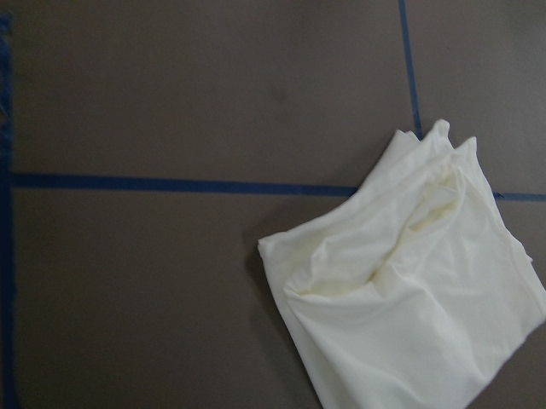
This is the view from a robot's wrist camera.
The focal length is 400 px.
pixel 270,182 depth (from camera):
368 millimetres
est. distance pixel 430,31 to pixel 380,336:
387 millimetres
pixel 378,139 depth from viewpoint:
436 millimetres
pixel 223,144 camera depth:
359 millimetres
pixel 288,113 z-depth:
395 millimetres
